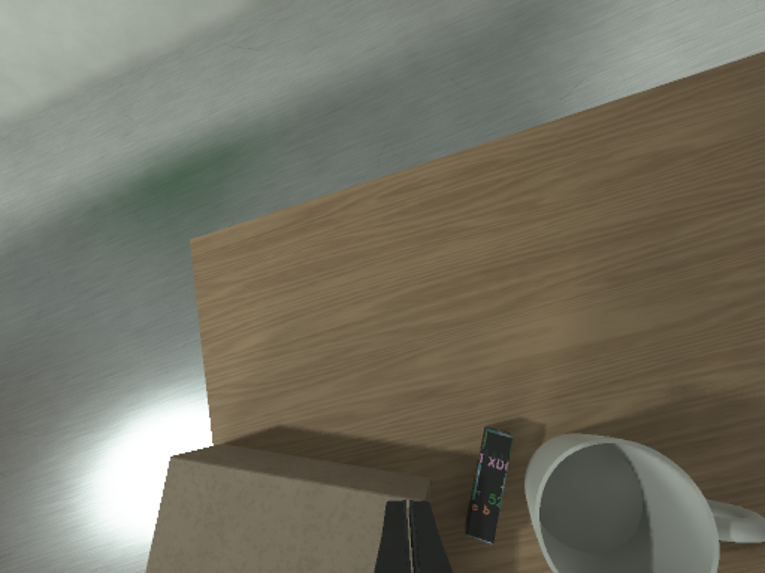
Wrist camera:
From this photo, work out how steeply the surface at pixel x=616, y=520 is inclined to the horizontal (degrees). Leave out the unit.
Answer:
0
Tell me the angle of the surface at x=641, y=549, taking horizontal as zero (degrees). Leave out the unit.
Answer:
85
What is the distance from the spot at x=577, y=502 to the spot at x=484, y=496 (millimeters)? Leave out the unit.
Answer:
59
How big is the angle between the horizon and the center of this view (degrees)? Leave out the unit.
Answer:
72
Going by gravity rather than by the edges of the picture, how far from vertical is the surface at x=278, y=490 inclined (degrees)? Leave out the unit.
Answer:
90
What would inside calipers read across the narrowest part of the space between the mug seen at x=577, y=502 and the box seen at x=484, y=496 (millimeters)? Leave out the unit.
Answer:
12
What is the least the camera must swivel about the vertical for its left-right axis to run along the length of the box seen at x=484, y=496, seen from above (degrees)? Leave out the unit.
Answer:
75
